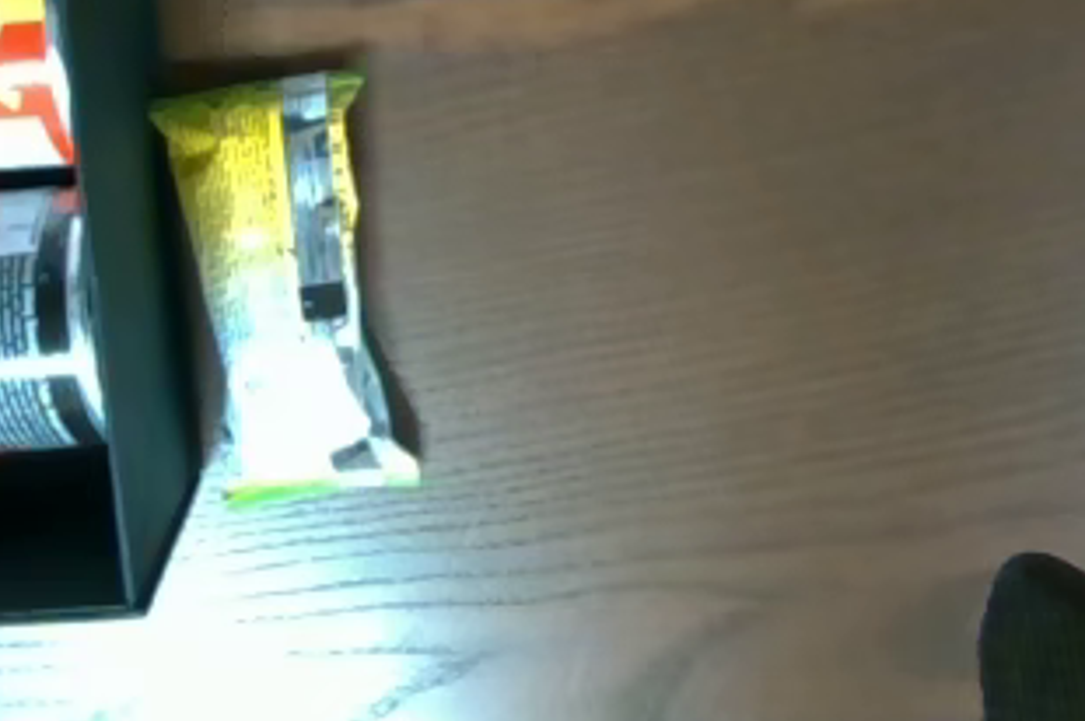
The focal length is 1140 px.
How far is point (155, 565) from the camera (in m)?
0.279
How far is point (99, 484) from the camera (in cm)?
33.7
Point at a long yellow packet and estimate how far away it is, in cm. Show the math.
Position in the image: (257, 134)
Opposite edges: (255, 86), (317, 491)
Size in pixels = √((317 - 255)² + (491 - 86)²) = 410 px
Real size ≈ 11.6 cm
Distance = focal length × real size / size in pixels = 1140 × 11.6 / 410 = 32.3 cm
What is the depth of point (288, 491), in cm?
32.8
